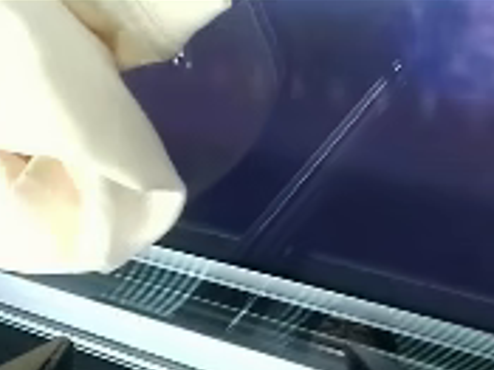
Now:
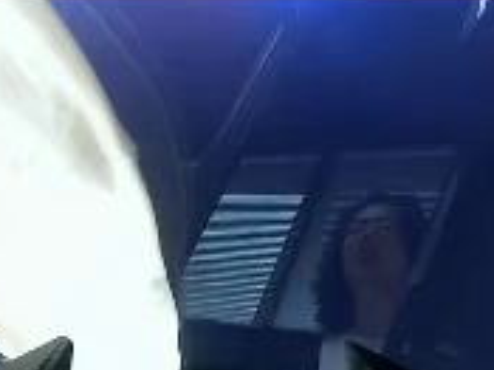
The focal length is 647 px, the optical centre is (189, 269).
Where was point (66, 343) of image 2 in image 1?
on the gripper
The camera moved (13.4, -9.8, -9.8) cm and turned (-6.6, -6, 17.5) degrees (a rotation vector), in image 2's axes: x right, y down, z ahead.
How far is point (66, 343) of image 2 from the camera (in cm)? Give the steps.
Same point in image 1: it moves with the camera, so can't triangulate
Depth by eye ~ 16.2 cm
